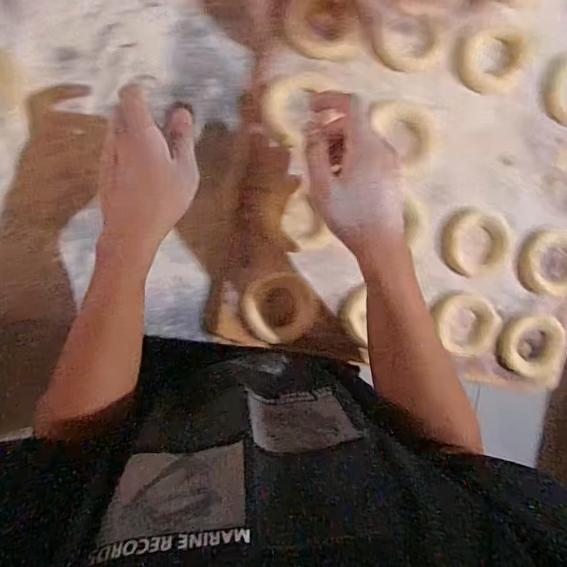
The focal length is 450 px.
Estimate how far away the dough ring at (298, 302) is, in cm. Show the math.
Edges: (238, 307), (316, 307)
True size ≈ 8.6 cm
Size in the image = 316 - 238 = 78 px
Depth = focal length · true size / size in the image = 450 · 8.6 / 78 = 49.6 cm
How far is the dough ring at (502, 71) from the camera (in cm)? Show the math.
Edges: (457, 60), (528, 60)
True size ≈ 7.8 cm
Size in the image = 528 - 457 = 71 px
Depth = focal length · true size / size in the image = 450 · 7.8 / 71 = 49.4 cm
